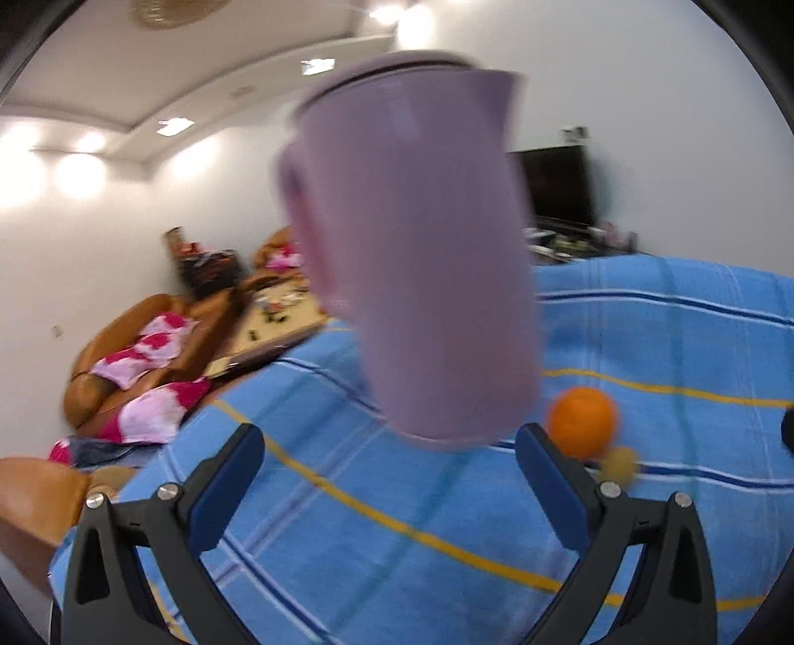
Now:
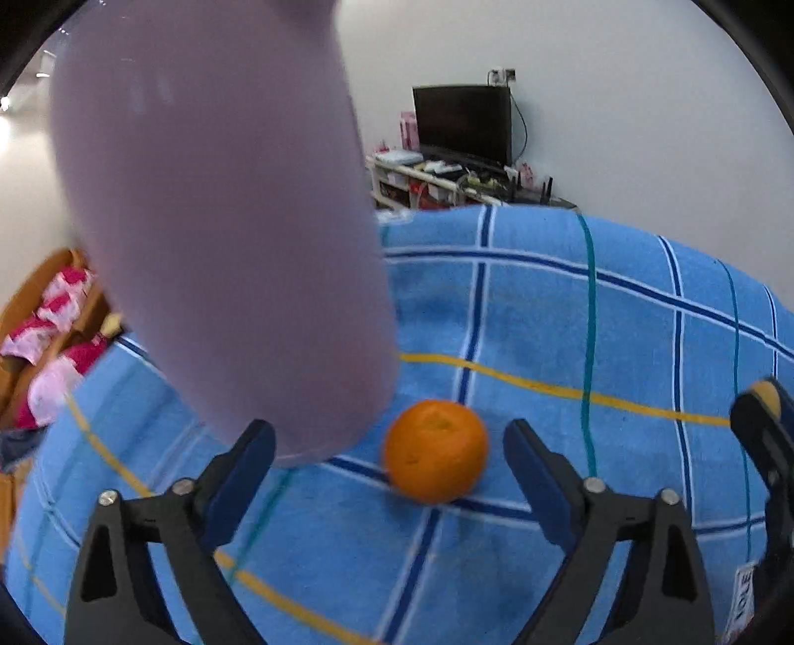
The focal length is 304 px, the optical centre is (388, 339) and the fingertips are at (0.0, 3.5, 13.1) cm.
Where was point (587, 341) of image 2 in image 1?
[676, 350]
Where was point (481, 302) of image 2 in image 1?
[597, 329]
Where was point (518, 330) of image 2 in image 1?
[626, 347]
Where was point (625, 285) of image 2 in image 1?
[699, 306]
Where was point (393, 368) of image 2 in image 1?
[539, 377]
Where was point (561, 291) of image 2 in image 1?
[653, 315]
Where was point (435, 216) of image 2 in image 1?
[556, 269]
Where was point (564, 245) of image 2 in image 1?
[651, 281]
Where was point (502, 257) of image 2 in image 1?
[607, 295]
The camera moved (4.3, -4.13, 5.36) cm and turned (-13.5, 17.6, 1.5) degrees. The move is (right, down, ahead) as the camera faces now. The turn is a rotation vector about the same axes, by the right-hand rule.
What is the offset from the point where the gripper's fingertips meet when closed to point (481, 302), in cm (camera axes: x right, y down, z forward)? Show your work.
Match in image 1: (597, 329)
Lens distortion: noticeable, but triangulation still works here
Corrected for the turn = (597, 329) rotated by (13.5, -17.6, -1.5) degrees = (484, 258)
Shift in y = 258 − 302 = -44 px
Pixels from centre = 258 − 339 = -81 px
Depth = (focal length × move down − pixels from centre × move ahead) ÷ shift = (304 × (-4.13) − (-81) × 5.36) ÷ (-44) = (-1255.52 − (-434.16)) ÷ (-44) = -821.36 ÷ (-44) = 18.7 cm
Right of the camera ≈ 6.0 cm
Down from the camera ≈ -2.4 cm
From the fingertips = (right, down, depth) − fingertips = (6.0, -2.4, 18.7) − (0.0, 3.5, 13.1) = (6.0, -5.9, 5.6) cm
Between the fingers? no
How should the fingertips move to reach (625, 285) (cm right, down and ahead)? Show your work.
Match in image 1: (699, 306)
Lens distortion: too large to triangulate
Estimated depth ≈ 15.4 cm
Right of the camera ≈ 15.7 cm
Down from the camera ≈ -3.6 cm
From the fingertips = (right, down, depth) − fingertips = (15.7, -3.6, 15.4) − (0.0, 3.5, 13.1) = (15.7, -7.1, 2.3) cm
Between the fingers? no
